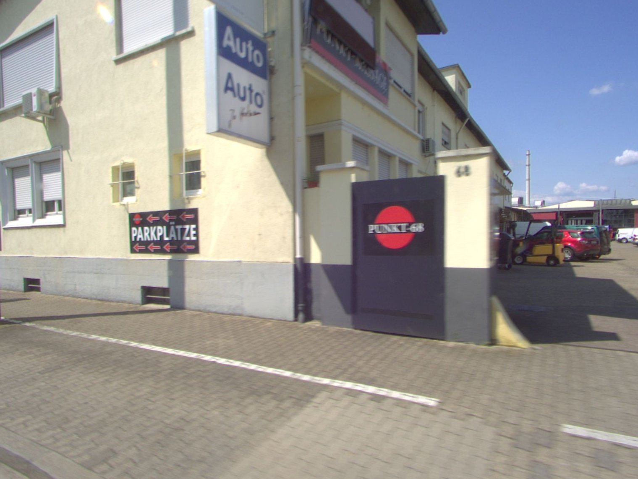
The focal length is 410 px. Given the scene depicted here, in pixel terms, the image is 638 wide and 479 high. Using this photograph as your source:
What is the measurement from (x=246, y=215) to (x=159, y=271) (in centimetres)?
236

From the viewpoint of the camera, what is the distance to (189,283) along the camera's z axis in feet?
24.6

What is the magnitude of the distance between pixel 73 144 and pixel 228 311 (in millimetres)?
5799

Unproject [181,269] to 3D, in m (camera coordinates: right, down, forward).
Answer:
(-2.59, 0.55, 7.61)

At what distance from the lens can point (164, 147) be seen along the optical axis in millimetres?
7866

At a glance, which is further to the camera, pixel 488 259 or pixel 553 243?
pixel 553 243

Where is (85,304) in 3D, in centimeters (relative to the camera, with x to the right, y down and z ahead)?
(-490, 131, 839)

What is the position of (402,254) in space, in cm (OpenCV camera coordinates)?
(110, 20, 553)

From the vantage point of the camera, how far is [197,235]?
7.48 m

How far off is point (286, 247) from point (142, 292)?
3612 millimetres

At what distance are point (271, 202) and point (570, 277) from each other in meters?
12.2

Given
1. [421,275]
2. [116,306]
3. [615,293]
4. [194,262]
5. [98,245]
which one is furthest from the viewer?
[615,293]

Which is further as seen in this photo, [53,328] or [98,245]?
[98,245]

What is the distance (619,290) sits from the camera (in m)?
11.0

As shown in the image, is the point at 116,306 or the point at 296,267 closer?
the point at 296,267

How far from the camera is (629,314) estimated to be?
744cm

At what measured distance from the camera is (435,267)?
17.5ft

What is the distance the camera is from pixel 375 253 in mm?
5723

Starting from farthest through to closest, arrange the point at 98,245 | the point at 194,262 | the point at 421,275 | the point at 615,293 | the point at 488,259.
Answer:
the point at 615,293 → the point at 98,245 → the point at 194,262 → the point at 421,275 → the point at 488,259

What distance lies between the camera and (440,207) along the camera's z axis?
5.30 metres

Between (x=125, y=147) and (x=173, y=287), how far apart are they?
310cm

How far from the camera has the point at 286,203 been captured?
256 inches

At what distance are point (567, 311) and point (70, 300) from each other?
10163 millimetres
